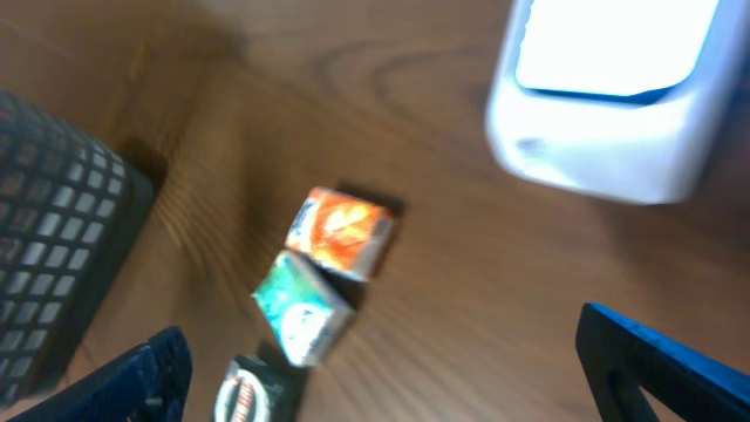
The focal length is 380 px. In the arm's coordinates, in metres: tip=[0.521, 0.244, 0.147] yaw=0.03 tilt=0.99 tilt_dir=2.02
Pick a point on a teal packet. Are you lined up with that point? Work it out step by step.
Teal packet: pixel (308, 314)
Spot straight below the gripper: (514, 371)
Error right in the image ≈ -0.128 m
Error up in the image ≈ 0.038 m
Image right, in the arm's axes = (cos(yaw), sin(yaw)) = (cos(0.03), sin(0.03)) = (1.000, 0.030)
Image up, in the arm's axes = (-sin(yaw), cos(yaw)) = (-0.030, 1.000)
Move = error right × image right + error up × image up = -0.128 × (1.000, 0.030) + 0.038 × (-0.030, 1.000) = (-0.129, 0.034) m
Goal = tip + move = (0.521, 0.244) + (-0.129, 0.034) = (0.392, 0.278) m
Distance to move = √((-0.129)² + 0.034²) = 0.133 m
Lined up (within 0.02 m)? 0.133 ≥ 0.02, so no
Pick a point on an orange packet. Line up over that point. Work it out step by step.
Orange packet: pixel (342, 226)
Spot straight below the gripper: (514, 371)
Error right in the image ≈ -0.101 m
Error up in the image ≈ 0.098 m
Image right, in the arm's axes = (cos(yaw), sin(yaw)) = (cos(0.03), sin(0.03)) = (1.000, 0.030)
Image up, in the arm's axes = (-sin(yaw), cos(yaw)) = (-0.030, 1.000)
Move = error right × image right + error up × image up = -0.101 × (1.000, 0.030) + 0.098 × (-0.030, 1.000) = (-0.104, 0.095) m
Goal = tip + move = (0.521, 0.244) + (-0.104, 0.095) = (0.417, 0.339) m
Distance to move = √((-0.104)² + 0.095²) = 0.141 m
Already lined up (within 0.02 m)? 0.141 ≥ 0.02, so no
